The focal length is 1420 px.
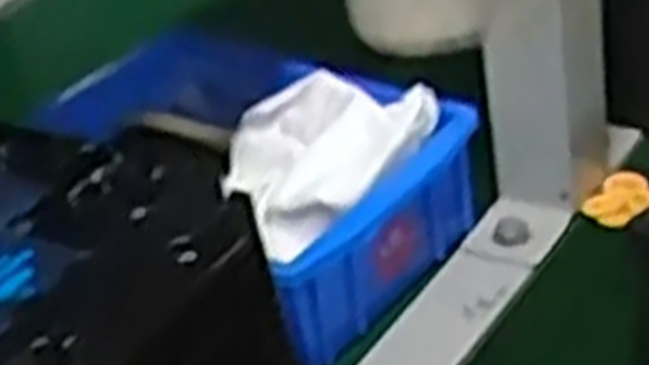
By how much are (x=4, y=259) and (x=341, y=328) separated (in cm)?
22.3

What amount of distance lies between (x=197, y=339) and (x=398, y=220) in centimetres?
21.4

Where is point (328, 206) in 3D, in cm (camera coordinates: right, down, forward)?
(0.2, 1.0, 60.4)

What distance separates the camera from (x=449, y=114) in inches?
25.46

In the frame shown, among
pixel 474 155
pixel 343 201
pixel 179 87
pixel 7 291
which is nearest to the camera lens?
pixel 7 291

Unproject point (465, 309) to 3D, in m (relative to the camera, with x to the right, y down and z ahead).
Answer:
(0.062, 0.056, 0.623)

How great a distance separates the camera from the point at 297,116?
68.7cm

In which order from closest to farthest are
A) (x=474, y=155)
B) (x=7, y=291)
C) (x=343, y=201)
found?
(x=7, y=291) < (x=343, y=201) < (x=474, y=155)

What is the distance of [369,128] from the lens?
636 millimetres

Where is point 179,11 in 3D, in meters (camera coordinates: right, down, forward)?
(-0.097, -0.116, 0.993)

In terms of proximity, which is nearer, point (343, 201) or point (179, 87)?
point (343, 201)

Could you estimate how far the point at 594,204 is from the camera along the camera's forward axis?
670mm

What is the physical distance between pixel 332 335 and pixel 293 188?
66 millimetres

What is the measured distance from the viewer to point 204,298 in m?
0.408

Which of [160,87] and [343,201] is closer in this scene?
[343,201]

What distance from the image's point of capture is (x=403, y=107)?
2.109ft

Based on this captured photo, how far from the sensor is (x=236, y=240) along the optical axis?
0.421 m

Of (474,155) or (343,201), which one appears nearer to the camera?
(343,201)

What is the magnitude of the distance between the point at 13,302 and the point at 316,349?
0.736ft

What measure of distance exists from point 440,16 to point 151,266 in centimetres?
28.8

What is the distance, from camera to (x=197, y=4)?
3.223 feet

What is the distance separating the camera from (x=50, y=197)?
44.9 centimetres

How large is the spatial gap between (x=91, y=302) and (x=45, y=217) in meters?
0.059
